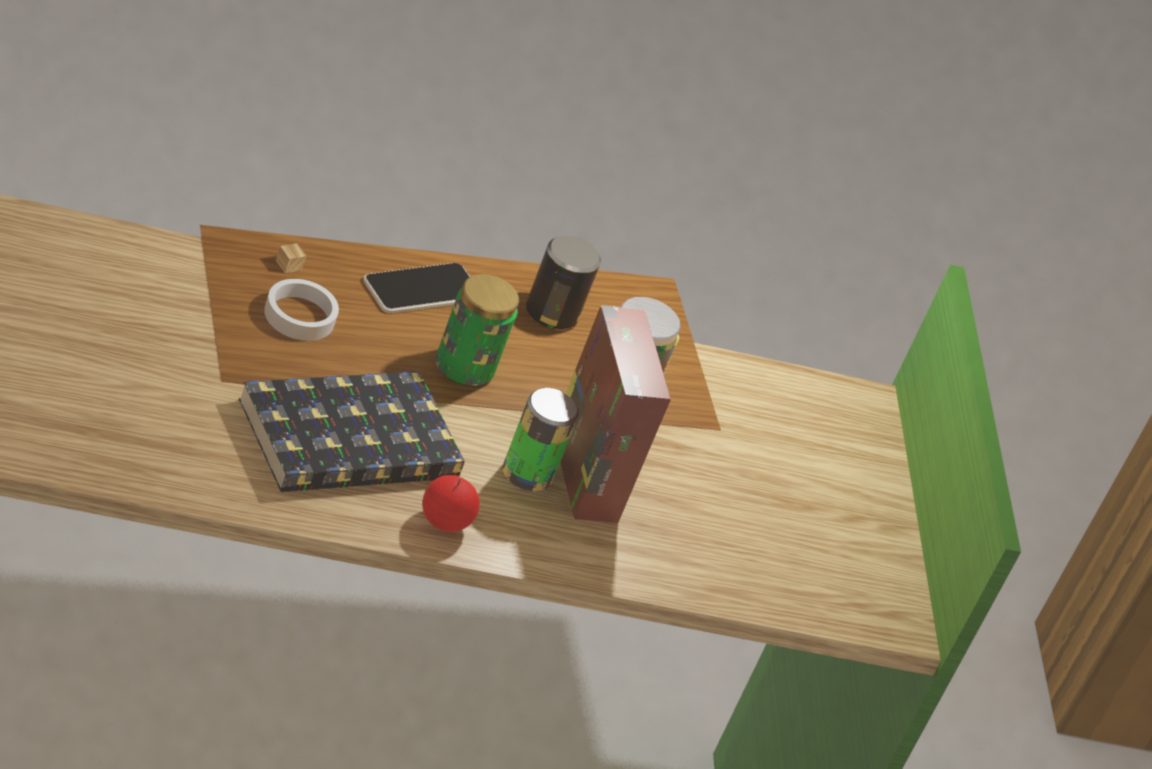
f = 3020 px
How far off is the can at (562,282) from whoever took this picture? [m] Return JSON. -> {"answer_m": 3.97}
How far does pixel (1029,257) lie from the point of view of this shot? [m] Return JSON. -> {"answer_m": 5.93}
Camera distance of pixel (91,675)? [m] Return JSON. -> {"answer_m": 4.40}
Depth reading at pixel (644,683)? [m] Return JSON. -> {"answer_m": 4.72}
